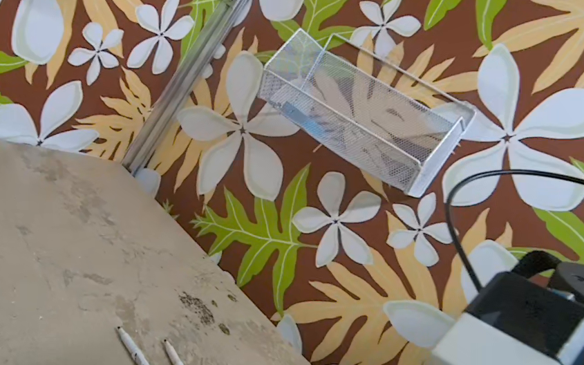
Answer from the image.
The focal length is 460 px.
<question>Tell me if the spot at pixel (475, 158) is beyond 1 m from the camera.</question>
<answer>no</answer>
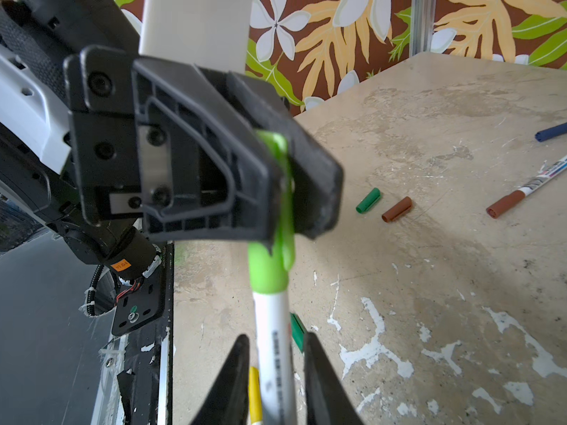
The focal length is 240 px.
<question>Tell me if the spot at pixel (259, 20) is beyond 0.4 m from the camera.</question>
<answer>yes</answer>
